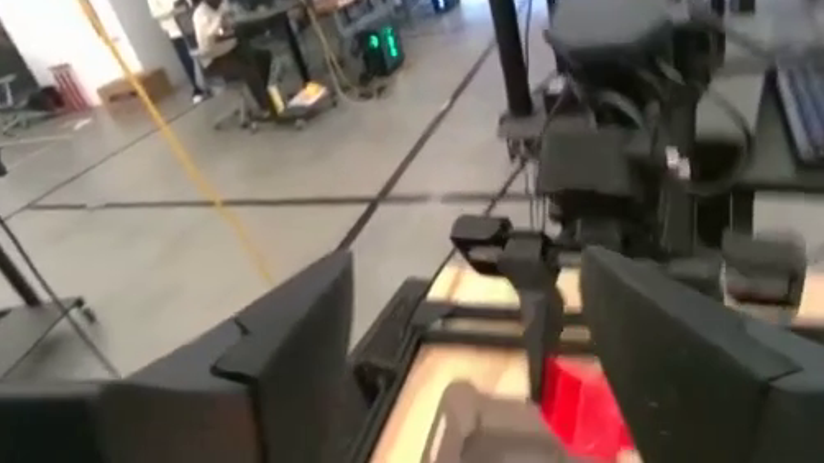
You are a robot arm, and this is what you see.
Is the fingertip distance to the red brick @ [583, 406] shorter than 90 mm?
nope
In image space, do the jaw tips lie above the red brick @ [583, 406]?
yep
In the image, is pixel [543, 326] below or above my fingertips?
below
